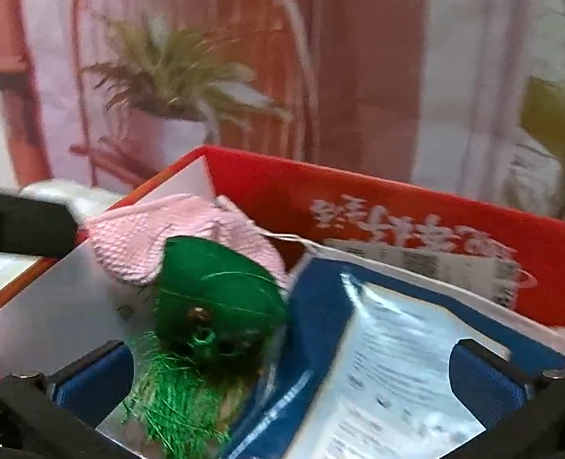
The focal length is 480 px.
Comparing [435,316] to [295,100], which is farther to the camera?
[295,100]

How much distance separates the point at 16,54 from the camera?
0.76 m

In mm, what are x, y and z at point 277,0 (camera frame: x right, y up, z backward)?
(-6, 233, -458)

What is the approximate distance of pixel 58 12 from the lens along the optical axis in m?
0.64

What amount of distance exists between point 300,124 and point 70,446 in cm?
48.1

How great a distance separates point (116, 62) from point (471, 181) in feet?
1.61

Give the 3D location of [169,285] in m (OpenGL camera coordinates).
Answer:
(-0.058, -0.029, -0.244)

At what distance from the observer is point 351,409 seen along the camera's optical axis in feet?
0.70

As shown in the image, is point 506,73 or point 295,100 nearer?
point 506,73

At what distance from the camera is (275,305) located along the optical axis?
242 millimetres

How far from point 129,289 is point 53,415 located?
22.8 cm

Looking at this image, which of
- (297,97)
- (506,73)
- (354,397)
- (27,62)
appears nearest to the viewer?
(354,397)

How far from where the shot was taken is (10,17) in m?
0.72

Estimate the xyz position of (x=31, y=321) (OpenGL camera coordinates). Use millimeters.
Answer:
(-132, -48, -230)

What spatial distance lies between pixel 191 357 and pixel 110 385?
0.439 ft

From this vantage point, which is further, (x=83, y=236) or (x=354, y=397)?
(x=83, y=236)

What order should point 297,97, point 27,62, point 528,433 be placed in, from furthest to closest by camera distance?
1. point 27,62
2. point 297,97
3. point 528,433

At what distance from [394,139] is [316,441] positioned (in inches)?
13.31

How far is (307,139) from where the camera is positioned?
525mm

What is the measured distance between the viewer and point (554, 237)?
0.26 m

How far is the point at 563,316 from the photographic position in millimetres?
278

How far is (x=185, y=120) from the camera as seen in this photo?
61.0cm
